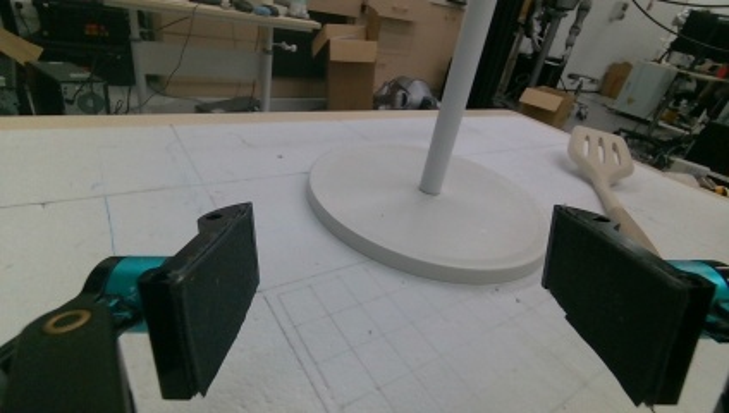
How much further from the camera does point (255, 104) appear to be than point (248, 172) in meters? Roughly 1.89m.
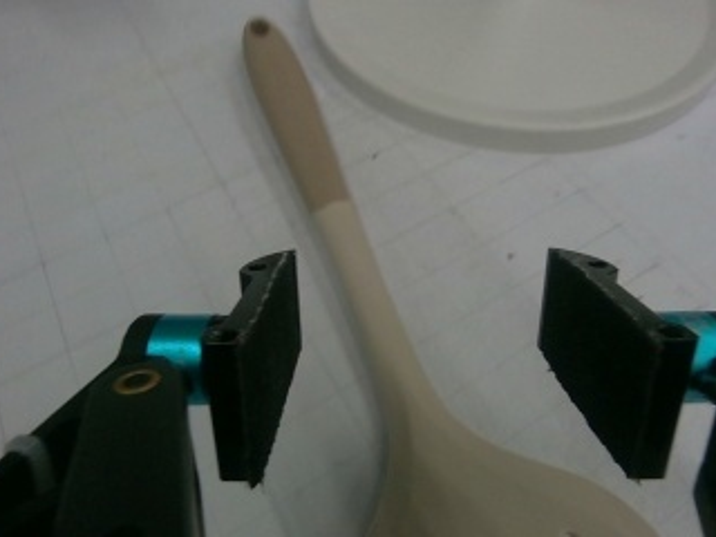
How much further from the camera does the wooden spatula near (368, 303) appear to be than point (578, 453) in meters? Roughly 0.03m.
